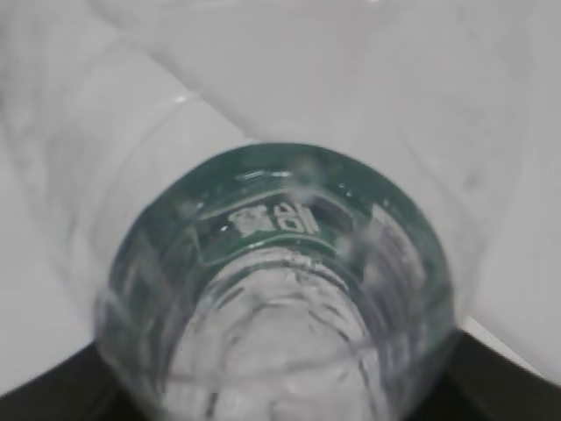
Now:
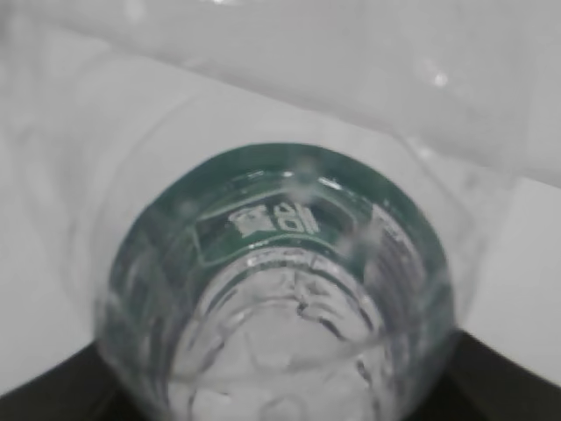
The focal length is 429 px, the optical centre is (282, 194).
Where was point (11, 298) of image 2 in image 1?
[47, 291]
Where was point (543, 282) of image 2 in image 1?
out of view
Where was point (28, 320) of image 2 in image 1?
[55, 316]
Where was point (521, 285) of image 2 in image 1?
out of view
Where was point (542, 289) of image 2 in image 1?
out of view
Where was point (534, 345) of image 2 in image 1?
out of view
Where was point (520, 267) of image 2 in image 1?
out of view
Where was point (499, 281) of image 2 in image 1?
out of view
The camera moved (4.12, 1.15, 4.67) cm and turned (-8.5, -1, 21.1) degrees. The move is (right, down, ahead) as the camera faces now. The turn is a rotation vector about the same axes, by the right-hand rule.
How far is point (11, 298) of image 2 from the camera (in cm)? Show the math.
Match in image 1: (47, 291)
Lens distortion: small
Without the rotation = (47, 291) rotated by (8.5, 1, -21.1) degrees = (102, 299)
Disparity in x = 102 - 11 = 91 px
Pixels from centre = 102 - 282 = -180 px
Depth = (focal length * move right - pixels from centre * move ahead) / disparity = (429 * 4.12 - (-180) * 4.67) / 91 = (1767.48 - (-840.6)) / 91 = 2608.08 / 91 = 28.7 cm
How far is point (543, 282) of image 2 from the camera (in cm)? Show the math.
Match in image 1: out of view, so can't triangulate
Depth by eye ~ 31.2 cm
